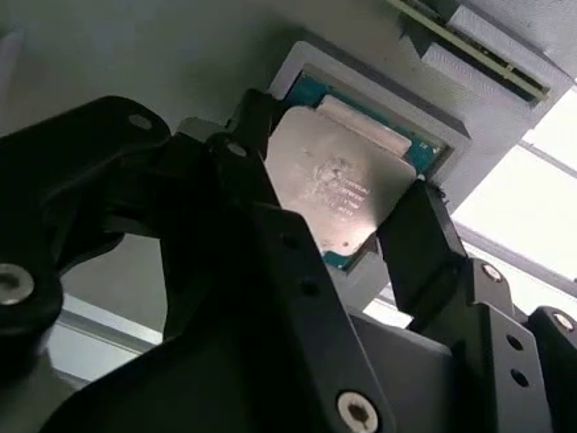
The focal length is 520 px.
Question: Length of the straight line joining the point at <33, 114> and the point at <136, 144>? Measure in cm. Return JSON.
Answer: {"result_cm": 7.6}

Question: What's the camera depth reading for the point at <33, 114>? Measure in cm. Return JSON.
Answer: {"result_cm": 15.9}

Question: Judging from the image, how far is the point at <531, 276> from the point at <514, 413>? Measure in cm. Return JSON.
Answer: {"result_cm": 13.4}

